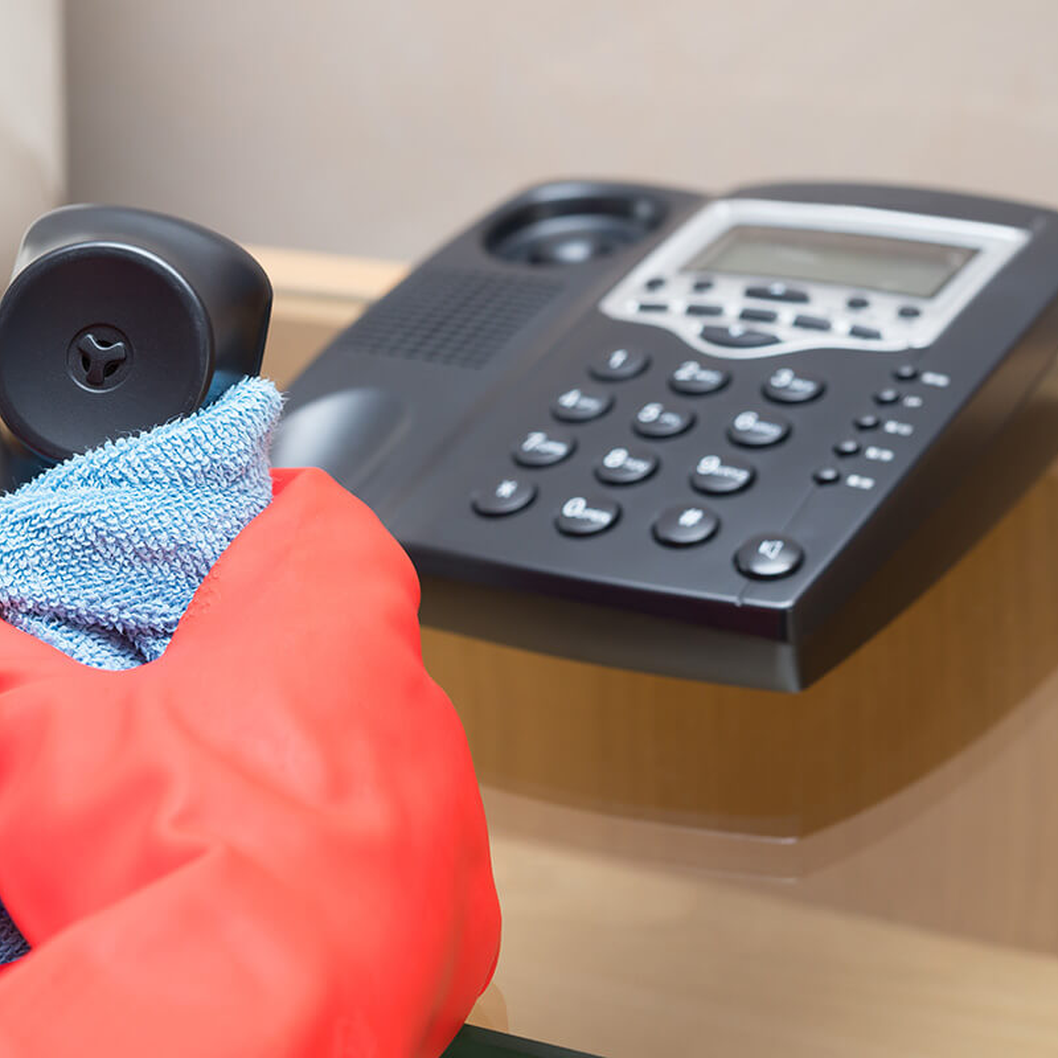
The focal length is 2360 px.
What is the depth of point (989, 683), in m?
0.499
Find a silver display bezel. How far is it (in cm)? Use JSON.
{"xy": [819, 294], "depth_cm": 55.2}
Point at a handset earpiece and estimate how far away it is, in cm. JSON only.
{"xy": [111, 337], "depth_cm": 36.7}
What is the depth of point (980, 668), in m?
0.501
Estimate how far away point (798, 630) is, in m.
0.447
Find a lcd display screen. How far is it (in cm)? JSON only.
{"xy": [835, 259], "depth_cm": 57.4}
